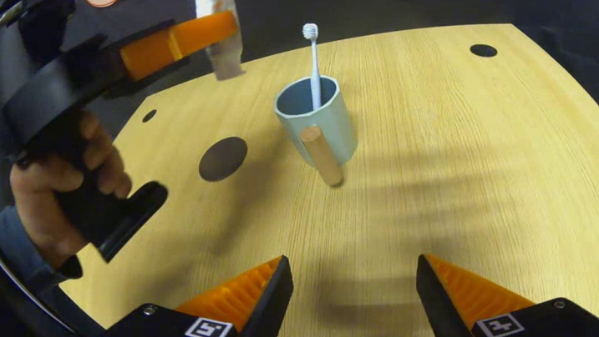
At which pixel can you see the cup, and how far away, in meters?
[316, 121], 0.257 meters

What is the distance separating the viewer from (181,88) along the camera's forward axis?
2.230 ft

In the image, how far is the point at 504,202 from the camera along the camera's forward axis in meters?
0.206

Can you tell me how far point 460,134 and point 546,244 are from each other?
0.585ft

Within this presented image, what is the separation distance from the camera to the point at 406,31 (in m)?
0.451

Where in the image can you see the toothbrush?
[313, 63]

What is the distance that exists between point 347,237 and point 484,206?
0.463ft

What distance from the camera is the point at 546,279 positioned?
14.3cm

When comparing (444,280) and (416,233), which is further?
(416,233)

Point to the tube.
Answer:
(217, 7)

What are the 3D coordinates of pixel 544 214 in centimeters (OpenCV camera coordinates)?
(23.5, 6.0, 17.7)

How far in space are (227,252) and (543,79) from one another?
0.523 m

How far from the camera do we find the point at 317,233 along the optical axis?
27.0 centimetres

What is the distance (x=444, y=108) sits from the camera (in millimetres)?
305

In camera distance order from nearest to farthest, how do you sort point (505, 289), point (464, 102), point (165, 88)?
point (505, 289), point (464, 102), point (165, 88)

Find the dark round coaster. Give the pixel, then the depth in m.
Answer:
(223, 158), 0.404 m

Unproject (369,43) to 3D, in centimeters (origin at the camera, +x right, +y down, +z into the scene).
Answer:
(13.2, -28.2, 46.5)

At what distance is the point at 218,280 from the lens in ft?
0.896

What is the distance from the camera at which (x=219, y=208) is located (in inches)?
13.45

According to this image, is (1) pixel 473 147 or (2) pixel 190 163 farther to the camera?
(2) pixel 190 163

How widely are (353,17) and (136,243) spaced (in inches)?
24.15
